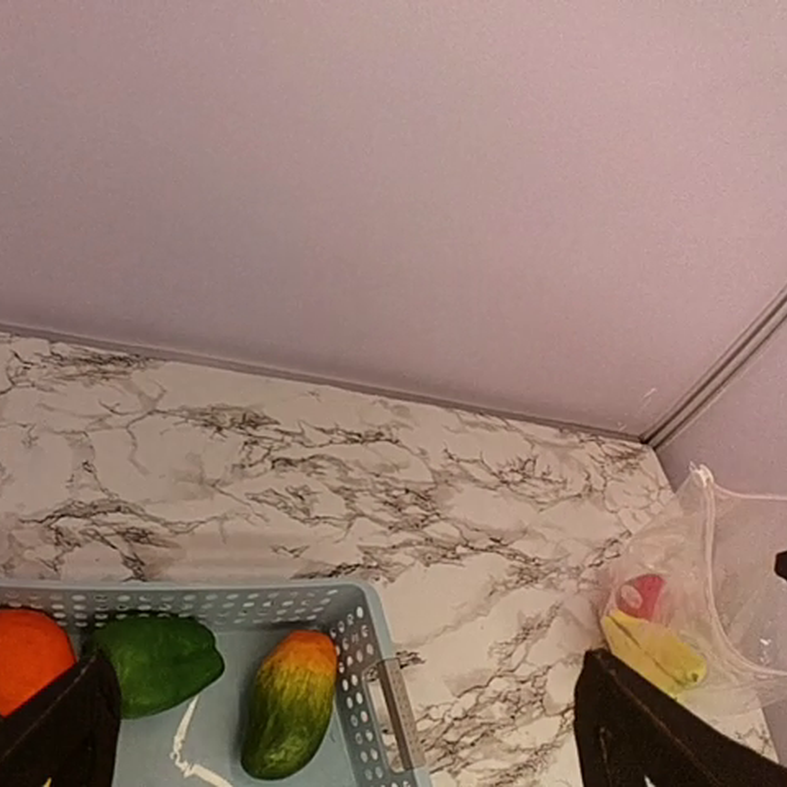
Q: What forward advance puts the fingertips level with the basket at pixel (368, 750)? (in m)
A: Around 0.151 meters forward.
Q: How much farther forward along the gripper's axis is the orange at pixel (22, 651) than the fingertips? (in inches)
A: Approximately 4.8 inches.
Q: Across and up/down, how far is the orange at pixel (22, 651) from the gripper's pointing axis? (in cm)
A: The sideways and vertical offset from the gripper's axis to the orange at pixel (22, 651) is 19.1 centimeters left and 16.0 centimeters down.
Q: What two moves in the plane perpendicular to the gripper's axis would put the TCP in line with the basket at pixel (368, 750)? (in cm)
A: The gripper should go 1.9 centimeters right and 28.8 centimeters down.
